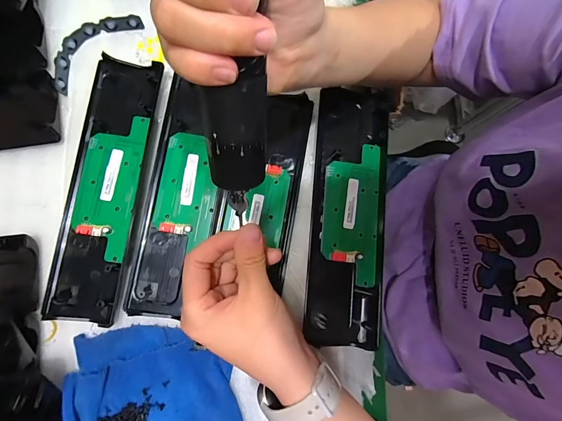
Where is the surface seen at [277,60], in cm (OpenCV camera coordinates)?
(-0.2, -8.1, 17.6)

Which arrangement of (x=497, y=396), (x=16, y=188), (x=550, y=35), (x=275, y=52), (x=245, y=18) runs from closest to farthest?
1. (x=245, y=18)
2. (x=275, y=52)
3. (x=550, y=35)
4. (x=497, y=396)
5. (x=16, y=188)

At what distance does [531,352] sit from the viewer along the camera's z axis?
22.9 centimetres

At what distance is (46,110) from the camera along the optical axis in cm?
31.7

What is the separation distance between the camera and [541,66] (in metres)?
0.233

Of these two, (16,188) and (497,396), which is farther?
(16,188)

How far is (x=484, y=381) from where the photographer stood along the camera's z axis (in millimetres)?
288

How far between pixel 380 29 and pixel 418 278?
0.273 m

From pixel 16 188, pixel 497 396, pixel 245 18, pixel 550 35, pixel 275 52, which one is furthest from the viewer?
pixel 16 188

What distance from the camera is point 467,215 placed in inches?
11.09

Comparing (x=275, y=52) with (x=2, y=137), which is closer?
(x=275, y=52)

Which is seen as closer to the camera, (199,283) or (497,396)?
(199,283)

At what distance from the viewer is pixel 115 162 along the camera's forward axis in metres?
0.308

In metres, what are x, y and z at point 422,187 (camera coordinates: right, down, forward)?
(0.187, -0.031, 0.434)

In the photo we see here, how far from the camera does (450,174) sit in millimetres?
317

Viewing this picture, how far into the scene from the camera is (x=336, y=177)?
0.319 metres

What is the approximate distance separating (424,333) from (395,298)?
2.13 inches

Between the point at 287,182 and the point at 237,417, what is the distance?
21.4 centimetres

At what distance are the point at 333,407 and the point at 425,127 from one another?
1141mm

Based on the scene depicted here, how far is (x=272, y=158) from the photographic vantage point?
0.320 m

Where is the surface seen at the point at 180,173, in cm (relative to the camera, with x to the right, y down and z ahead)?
(-9.5, -3.5, 31.0)

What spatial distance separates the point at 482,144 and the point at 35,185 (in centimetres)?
41.1

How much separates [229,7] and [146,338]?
276 millimetres
